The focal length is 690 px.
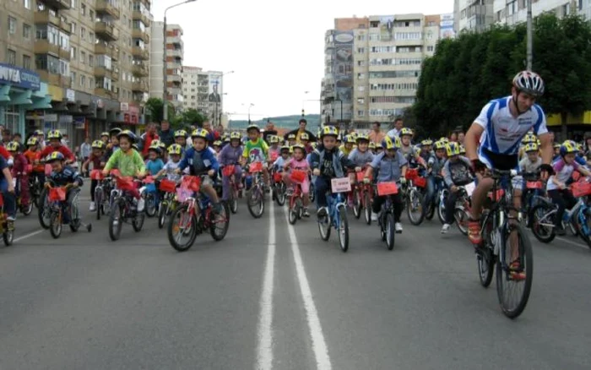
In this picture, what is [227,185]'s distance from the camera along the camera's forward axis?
15211mm

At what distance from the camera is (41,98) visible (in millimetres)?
43938

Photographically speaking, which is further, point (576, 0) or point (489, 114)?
point (576, 0)

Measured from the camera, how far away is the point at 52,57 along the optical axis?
52844 millimetres

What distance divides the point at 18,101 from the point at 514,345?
39895mm

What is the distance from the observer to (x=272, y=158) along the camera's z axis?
18688mm

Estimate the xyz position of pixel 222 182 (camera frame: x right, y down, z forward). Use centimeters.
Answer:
(-159, -6, 1499)

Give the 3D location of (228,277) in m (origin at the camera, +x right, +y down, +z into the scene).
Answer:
(-0.80, 1.10, 8.16)

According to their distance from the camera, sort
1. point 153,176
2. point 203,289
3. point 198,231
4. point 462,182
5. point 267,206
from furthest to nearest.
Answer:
point 267,206, point 153,176, point 198,231, point 462,182, point 203,289

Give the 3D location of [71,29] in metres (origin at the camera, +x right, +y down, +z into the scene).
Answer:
(-20.14, -13.92, 61.78)

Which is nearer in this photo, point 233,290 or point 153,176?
point 233,290

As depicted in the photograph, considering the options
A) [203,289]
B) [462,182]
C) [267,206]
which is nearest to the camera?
[203,289]

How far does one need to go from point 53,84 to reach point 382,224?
4566 centimetres

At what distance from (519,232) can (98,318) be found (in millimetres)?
3834

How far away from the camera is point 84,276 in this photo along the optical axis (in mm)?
8273

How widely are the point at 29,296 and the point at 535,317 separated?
5019 millimetres

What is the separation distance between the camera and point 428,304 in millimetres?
6699

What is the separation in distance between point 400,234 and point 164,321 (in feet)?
23.3

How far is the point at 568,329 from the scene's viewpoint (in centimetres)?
580

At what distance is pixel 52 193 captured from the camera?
11.7 m

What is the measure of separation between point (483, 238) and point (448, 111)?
4836 cm

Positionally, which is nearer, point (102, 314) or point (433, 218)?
point (102, 314)

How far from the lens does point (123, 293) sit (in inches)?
285
